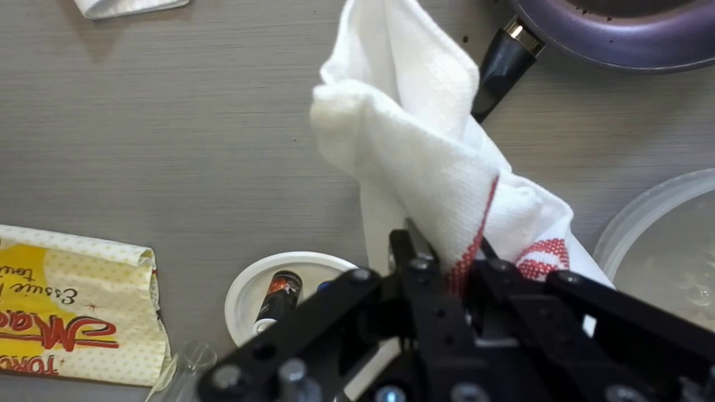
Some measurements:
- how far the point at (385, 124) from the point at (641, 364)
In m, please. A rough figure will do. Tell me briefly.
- Around 0.10m.
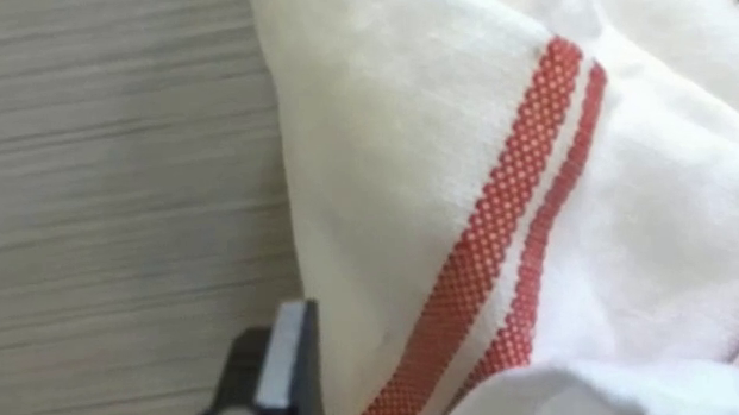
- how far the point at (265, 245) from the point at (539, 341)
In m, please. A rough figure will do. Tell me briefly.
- Around 0.08m.
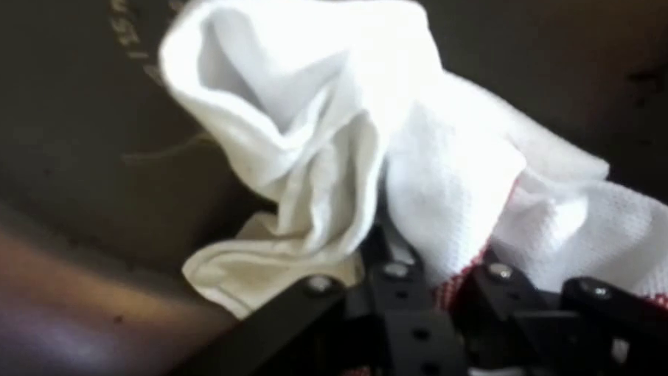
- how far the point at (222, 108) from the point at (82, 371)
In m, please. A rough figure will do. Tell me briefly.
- Around 0.12m.
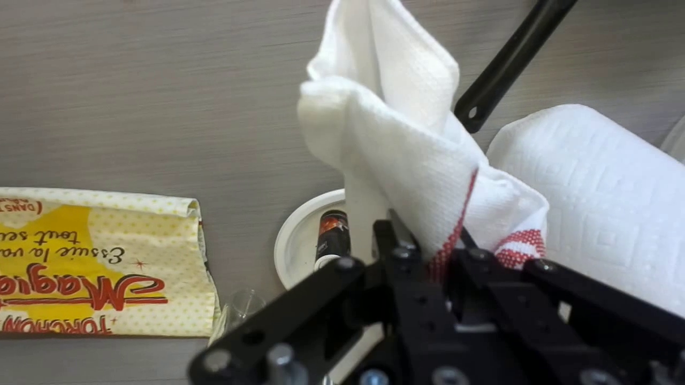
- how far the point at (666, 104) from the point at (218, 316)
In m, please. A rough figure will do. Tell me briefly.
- Around 0.62m.
